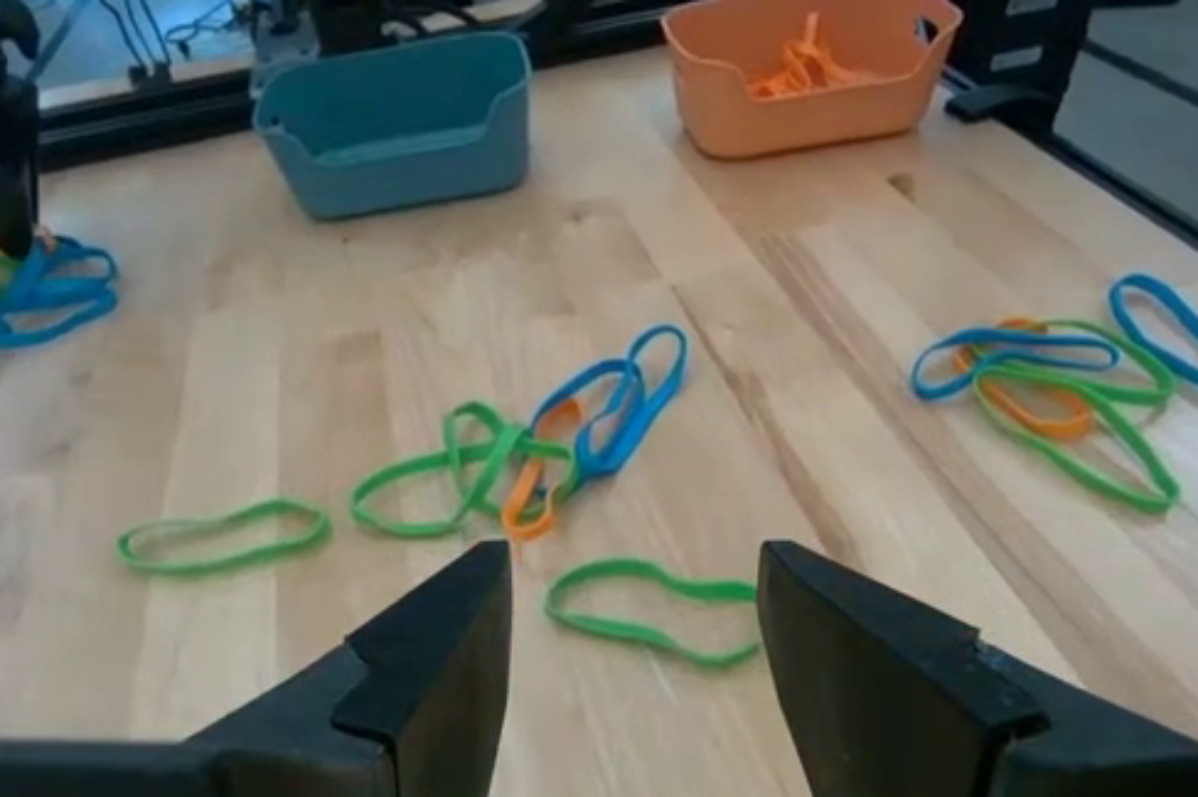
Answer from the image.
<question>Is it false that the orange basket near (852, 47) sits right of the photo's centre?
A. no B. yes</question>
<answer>A</answer>
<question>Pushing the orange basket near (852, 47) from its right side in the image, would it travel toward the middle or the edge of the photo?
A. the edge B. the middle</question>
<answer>B</answer>
